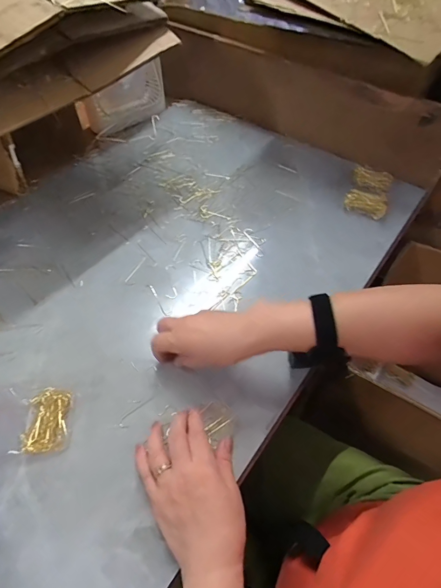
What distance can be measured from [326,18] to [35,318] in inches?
25.11

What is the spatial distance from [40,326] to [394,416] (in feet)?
1.763

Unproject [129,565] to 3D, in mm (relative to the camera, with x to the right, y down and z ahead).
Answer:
(-86, 257, 333)

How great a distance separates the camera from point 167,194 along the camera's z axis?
66.4 cm

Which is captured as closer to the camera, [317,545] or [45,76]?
[317,545]

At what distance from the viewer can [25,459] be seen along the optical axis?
1.260ft

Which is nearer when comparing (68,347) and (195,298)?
(68,347)

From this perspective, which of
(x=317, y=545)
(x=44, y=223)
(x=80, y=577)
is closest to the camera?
(x=80, y=577)

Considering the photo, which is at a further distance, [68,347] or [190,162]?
[190,162]

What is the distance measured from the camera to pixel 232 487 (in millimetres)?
344

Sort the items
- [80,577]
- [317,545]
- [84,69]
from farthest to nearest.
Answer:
1. [84,69]
2. [317,545]
3. [80,577]

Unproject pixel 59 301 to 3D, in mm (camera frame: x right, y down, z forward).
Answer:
(-234, 11, 513)

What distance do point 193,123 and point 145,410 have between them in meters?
0.689

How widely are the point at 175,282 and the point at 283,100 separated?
0.506 m

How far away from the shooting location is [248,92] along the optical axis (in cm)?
81.6

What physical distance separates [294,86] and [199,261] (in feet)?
1.487

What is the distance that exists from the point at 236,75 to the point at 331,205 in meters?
0.401

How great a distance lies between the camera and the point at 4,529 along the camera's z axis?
13.69 inches

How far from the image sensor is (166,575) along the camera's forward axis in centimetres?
32.6

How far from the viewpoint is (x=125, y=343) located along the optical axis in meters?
0.473

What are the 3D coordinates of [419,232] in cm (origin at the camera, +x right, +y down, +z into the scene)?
(46.1, -14.2, 81.4)

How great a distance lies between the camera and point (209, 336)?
0.382 m

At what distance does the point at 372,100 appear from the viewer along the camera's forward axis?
0.637m
